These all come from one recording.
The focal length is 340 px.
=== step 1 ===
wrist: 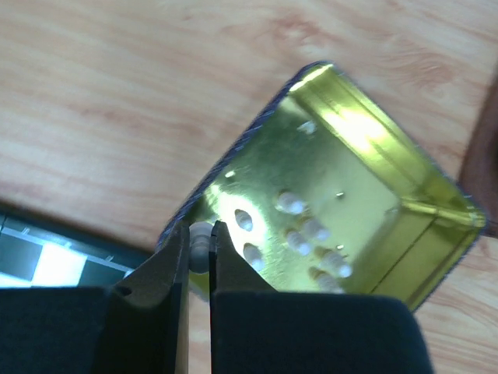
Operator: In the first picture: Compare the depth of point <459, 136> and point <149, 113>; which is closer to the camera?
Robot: The closer one is point <149, 113>.
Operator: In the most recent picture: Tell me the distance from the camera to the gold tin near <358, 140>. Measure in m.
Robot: Roughly 0.278 m from the viewpoint.
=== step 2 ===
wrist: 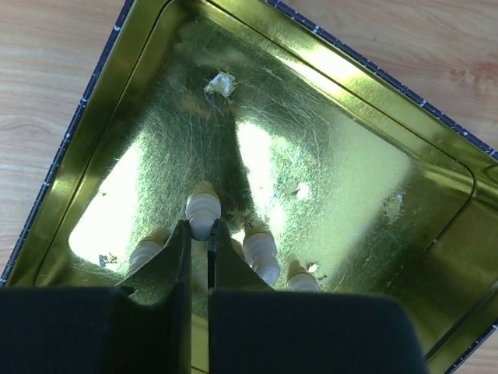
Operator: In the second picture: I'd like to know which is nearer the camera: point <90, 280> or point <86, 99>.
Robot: Closer: point <86, 99>
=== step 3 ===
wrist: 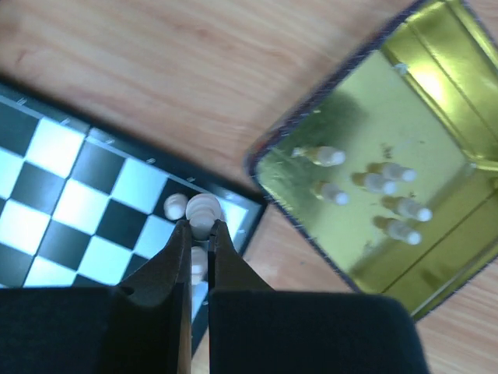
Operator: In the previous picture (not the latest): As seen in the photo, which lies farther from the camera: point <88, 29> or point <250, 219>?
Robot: It's point <250, 219>.
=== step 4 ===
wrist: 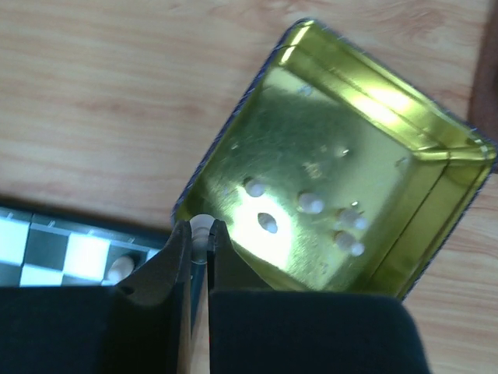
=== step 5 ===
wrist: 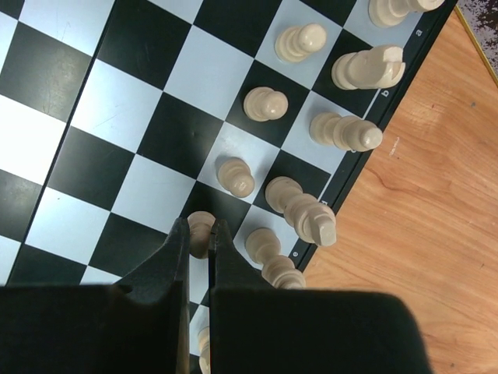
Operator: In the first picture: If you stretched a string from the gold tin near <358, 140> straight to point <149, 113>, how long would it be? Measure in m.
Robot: That's roughly 0.168 m.
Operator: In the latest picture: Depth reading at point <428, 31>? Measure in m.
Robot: The camera is 0.170 m from point <428, 31>.
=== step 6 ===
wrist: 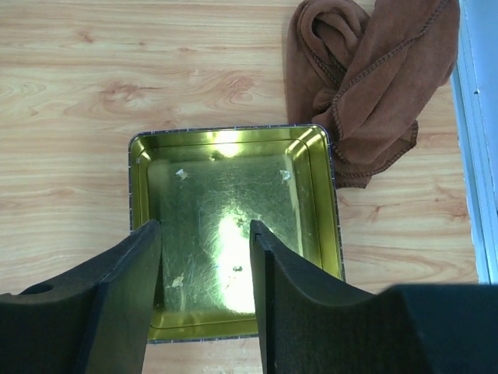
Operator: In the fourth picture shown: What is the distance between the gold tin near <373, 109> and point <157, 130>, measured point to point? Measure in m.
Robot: Best guess: 0.177 m.
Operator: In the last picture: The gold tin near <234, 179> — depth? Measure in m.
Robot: The gold tin near <234, 179> sits about 0.328 m away.
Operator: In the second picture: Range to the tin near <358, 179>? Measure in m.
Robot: About 0.167 m.
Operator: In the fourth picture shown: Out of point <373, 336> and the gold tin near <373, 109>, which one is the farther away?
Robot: The gold tin near <373, 109> is further away.
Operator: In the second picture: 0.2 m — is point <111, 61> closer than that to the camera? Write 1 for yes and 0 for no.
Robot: 1
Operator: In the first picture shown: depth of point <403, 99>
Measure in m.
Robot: Approximately 0.286 m.
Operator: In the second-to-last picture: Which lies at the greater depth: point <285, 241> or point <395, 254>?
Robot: Point <395, 254> is further away.
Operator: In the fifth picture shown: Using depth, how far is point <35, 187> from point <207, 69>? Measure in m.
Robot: Roughly 0.097 m in a straight line.
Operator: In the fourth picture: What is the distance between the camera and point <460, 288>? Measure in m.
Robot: About 0.305 m.
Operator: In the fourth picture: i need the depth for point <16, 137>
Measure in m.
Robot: It's about 0.255 m away.
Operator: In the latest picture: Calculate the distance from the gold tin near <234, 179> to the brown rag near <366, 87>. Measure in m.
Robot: Approximately 0.144 m.
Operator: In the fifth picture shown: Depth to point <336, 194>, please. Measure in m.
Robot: Somewhere near 0.183 m.
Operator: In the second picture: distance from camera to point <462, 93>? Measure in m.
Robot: Roughly 0.164 m from the viewpoint.
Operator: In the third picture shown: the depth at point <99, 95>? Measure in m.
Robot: It's roughly 0.237 m from the lens.
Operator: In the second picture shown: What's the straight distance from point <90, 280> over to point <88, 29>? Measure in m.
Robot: roughly 0.121 m
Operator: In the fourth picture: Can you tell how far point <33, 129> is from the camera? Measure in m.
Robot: I'd say 0.256 m.
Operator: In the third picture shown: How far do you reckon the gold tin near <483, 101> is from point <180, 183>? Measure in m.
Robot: Approximately 0.239 m.
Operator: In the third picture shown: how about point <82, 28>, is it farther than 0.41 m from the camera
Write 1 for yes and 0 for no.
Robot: 0
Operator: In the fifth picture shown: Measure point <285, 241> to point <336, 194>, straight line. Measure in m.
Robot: They're about 0.037 m apart.
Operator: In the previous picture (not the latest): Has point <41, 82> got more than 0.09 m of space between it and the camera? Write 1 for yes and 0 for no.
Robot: 1
